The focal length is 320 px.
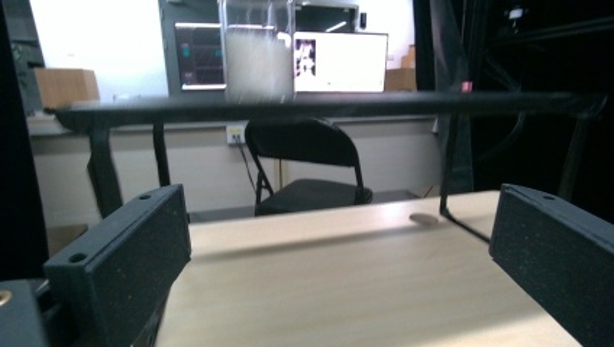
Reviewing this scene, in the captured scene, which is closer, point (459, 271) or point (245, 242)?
point (459, 271)

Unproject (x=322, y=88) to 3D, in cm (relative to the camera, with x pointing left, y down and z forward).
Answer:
(-9.3, -52.0, 191.4)

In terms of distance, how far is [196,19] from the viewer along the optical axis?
118.99 inches

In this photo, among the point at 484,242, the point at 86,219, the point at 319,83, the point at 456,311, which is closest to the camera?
the point at 456,311

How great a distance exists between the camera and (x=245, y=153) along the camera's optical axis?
5.154 feet

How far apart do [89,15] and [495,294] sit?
385.7cm

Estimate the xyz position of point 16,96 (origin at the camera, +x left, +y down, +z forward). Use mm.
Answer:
(966, -261, 1042)

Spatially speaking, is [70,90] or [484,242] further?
[70,90]

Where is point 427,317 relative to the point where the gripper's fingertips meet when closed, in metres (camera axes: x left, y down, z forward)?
(-0.122, 0.148, 0.226)

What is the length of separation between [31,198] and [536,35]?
195.6 cm

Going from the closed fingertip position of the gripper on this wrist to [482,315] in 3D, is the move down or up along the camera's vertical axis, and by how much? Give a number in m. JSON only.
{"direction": "down", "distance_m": 0.144}

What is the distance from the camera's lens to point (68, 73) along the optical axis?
10.680 feet

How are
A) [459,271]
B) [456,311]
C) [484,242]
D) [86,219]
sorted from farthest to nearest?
[86,219]
[484,242]
[459,271]
[456,311]

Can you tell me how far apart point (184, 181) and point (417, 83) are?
1.558m

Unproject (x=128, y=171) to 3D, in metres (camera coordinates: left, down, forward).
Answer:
(0.832, -0.014, 1.459)

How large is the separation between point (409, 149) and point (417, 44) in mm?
710

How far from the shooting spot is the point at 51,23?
2.962 meters

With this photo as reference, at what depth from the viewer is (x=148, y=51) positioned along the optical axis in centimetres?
316.5

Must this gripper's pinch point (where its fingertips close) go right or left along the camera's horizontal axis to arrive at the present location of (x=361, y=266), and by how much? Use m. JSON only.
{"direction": "right", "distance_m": 0.066}

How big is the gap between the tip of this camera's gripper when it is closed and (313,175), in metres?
1.600

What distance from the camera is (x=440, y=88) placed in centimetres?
153.9

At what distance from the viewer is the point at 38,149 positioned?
1331mm

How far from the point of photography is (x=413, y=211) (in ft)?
1.952

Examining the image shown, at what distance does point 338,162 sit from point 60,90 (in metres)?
3.473

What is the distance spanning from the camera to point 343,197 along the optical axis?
48.77 inches

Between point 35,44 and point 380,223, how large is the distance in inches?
171.28

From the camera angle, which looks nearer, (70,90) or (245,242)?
(245,242)
